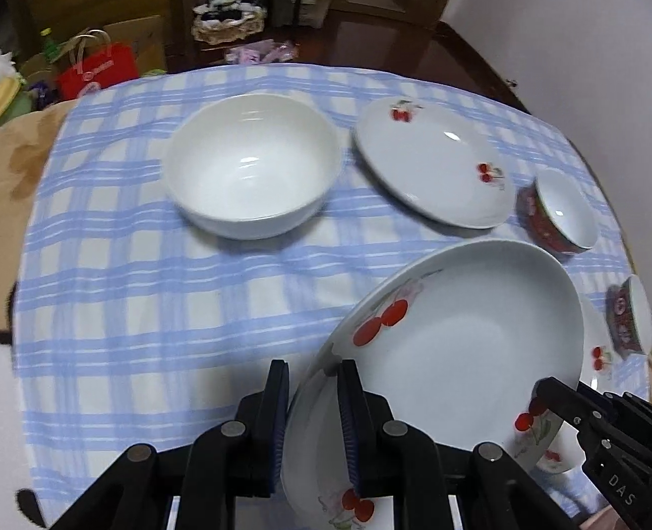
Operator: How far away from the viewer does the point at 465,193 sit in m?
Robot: Approximately 0.307 m.
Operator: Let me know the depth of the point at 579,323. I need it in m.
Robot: Around 0.137 m.
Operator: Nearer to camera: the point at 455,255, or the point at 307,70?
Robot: The point at 455,255 is nearer.
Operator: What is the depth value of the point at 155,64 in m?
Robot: The depth is 0.786 m.
